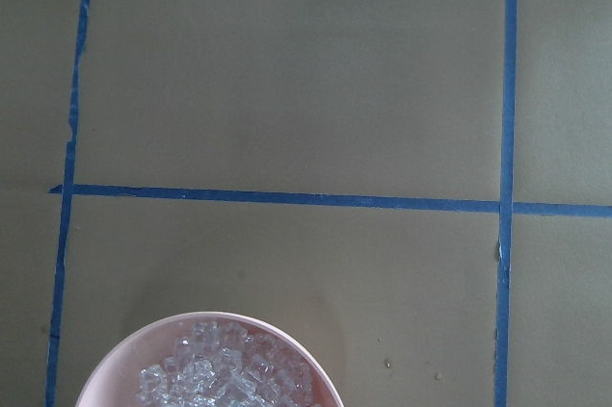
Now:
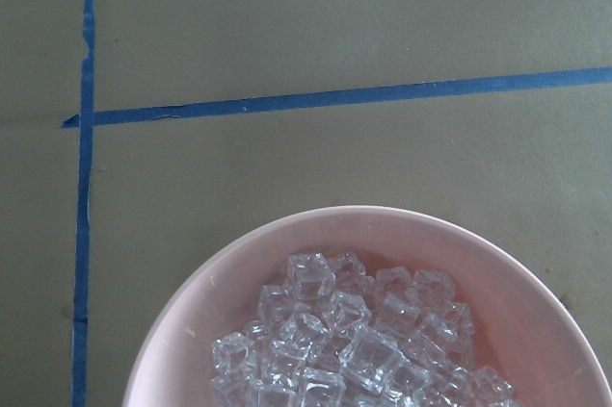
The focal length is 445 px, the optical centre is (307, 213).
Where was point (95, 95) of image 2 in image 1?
[75, 171]
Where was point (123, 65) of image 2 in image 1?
[98, 151]
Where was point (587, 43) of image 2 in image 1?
[434, 179]
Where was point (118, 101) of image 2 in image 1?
[91, 178]
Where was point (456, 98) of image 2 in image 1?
[335, 208]
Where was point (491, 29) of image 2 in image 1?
[368, 159]
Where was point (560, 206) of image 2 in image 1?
[395, 296]
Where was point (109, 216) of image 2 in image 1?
[79, 264]
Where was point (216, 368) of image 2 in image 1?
[140, 387]
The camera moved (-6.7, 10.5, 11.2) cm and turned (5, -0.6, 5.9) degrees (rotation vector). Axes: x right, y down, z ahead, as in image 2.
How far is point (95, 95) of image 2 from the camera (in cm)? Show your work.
In image 1: (75, 171)
Lens distortion: small
Corrected for the turn = (75, 171) rotated by (-5, 0.6, -5.9) degrees = (80, 234)
Shift in y = 234 - 95 = 139 px
Pixels from centre = 234 - 213 = 21 px
Depth = (focal length * move down - pixels from centre * move ahead) / shift = (445 * 10.5 - 21 * 11.2) / 139 = (4672.5 - 235.2) / 139 = 4437.3 / 139 = 31.9 cm
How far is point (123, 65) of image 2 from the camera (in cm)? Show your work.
In image 1: (98, 151)
Lens distortion: small
Corrected for the turn = (98, 151) rotated by (-5, 0.6, -5.9) degrees = (102, 212)
Shift in y = 212 - 65 = 147 px
Pixels from centre = 212 - 213 = -1 px
Depth = (focal length * move down - pixels from centre * move ahead) / shift = (445 * 10.5 - (-1) * 11.2) / 147 = (4672.5 - (-11.2)) / 147 = 4683.7 / 147 = 31.9 cm
